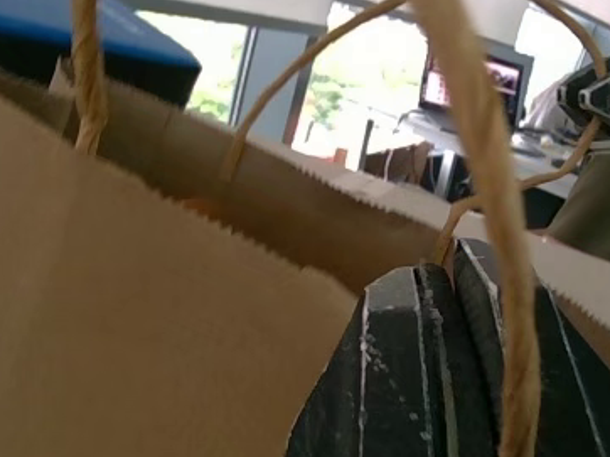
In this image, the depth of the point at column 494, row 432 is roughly 6.0 cm.
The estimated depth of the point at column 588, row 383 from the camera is 6.5 cm.
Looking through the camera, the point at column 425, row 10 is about 5.8 cm away.
